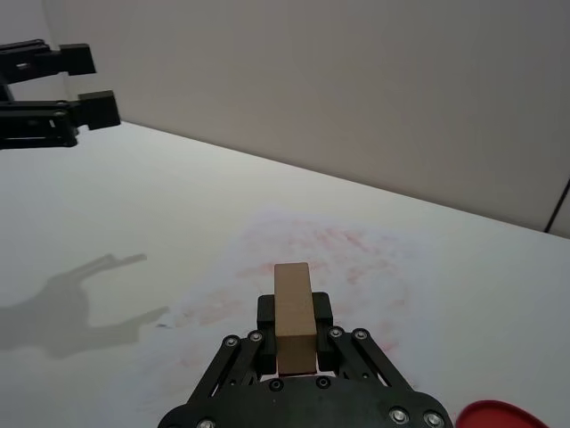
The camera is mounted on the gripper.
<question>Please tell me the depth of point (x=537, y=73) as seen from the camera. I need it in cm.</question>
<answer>36.7 centimetres or so.</answer>
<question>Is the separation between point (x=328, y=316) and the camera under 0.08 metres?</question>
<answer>no</answer>
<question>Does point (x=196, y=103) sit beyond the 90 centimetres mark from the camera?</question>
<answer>no</answer>
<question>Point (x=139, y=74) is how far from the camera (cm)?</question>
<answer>Close to 64.4 centimetres.</answer>
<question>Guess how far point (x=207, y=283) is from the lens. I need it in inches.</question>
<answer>It's 12.1 inches away.</answer>
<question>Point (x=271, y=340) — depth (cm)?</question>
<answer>About 14.6 centimetres.</answer>
